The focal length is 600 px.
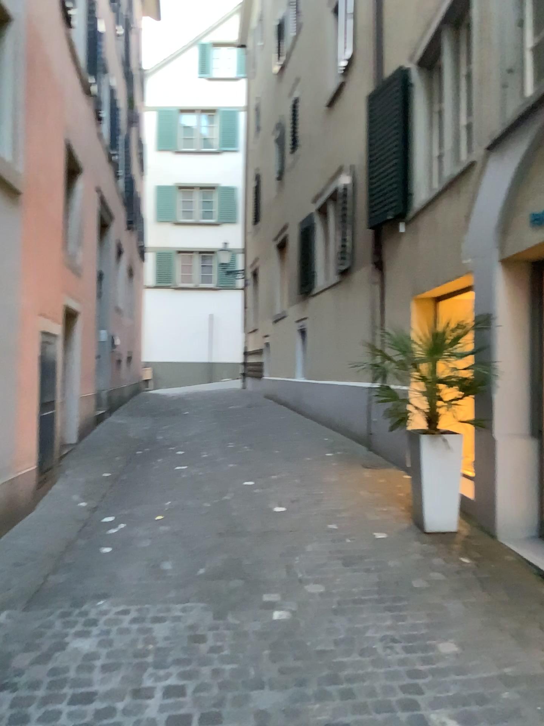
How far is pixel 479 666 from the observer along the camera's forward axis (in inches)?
99.7

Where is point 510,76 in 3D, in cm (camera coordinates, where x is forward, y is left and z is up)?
(424, -168, 196)

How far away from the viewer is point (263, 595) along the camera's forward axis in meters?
3.25

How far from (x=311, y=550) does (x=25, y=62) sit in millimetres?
3886

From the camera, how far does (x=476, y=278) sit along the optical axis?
446 cm

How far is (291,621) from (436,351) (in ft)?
6.96

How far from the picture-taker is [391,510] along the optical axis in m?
4.80

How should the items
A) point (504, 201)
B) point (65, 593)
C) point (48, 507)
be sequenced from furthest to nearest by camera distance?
point (48, 507) → point (504, 201) → point (65, 593)

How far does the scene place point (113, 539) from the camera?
410 cm

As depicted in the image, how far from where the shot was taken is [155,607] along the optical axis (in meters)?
3.11

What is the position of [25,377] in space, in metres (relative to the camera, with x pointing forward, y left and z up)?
(4.31, 1.76, -0.16)

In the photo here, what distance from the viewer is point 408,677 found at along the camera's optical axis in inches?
96.4

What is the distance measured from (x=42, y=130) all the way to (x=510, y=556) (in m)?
4.49

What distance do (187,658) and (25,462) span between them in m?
2.39

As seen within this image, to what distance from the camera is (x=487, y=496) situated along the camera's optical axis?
434cm

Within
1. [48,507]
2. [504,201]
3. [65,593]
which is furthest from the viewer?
[48,507]

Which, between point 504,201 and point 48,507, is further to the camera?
point 48,507

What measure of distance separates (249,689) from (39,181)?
3.75 m

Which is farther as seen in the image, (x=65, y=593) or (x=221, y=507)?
(x=221, y=507)

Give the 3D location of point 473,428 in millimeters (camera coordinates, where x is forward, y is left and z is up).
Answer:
(4504, -1511, -546)

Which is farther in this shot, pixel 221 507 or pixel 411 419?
pixel 221 507

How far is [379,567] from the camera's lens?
3658mm

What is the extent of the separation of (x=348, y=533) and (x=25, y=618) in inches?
86.4
